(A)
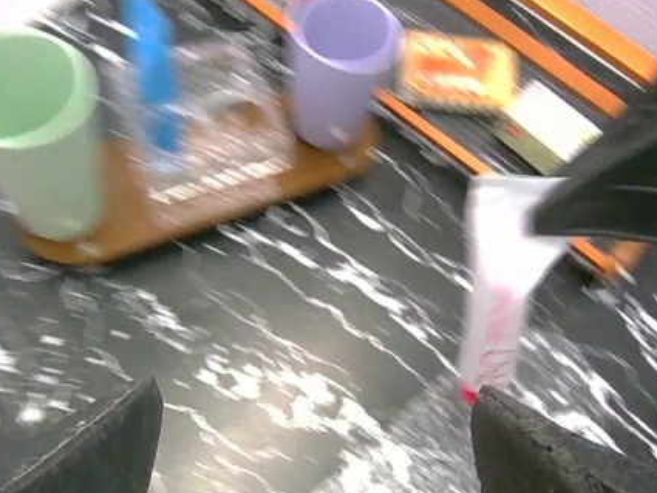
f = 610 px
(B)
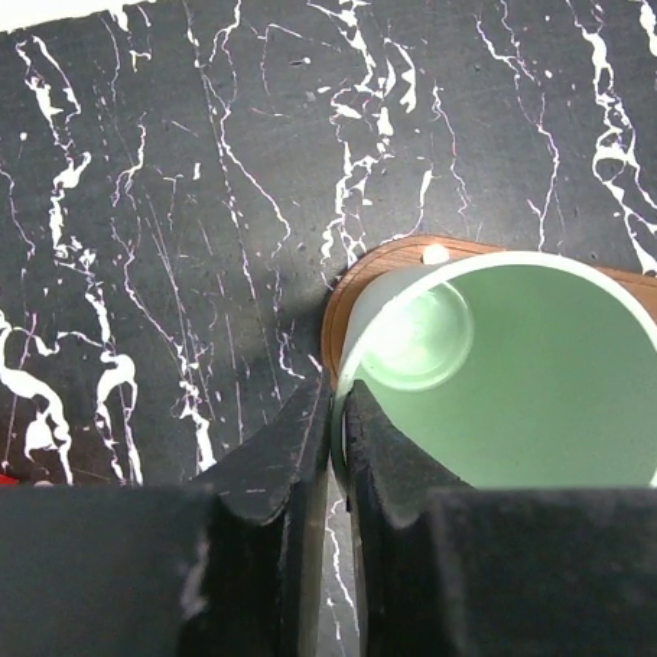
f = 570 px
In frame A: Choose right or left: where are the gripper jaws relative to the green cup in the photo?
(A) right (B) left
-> (A) right
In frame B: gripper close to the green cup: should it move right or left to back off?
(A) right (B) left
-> (B) left
